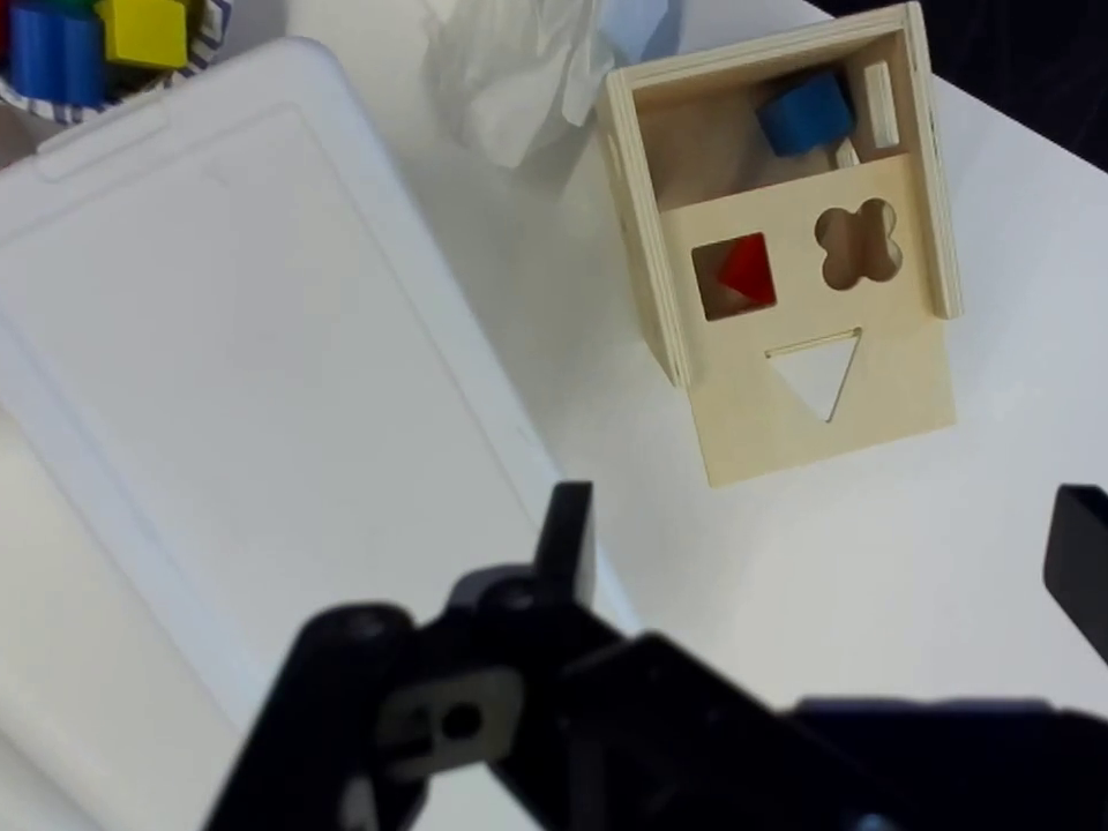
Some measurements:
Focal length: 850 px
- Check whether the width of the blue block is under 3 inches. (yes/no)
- Yes.
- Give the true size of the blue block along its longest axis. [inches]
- Approximately 1.9 inches.
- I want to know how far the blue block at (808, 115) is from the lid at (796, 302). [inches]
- Looks like 4.4 inches.
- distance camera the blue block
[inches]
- The blue block sits about 17.2 inches away.
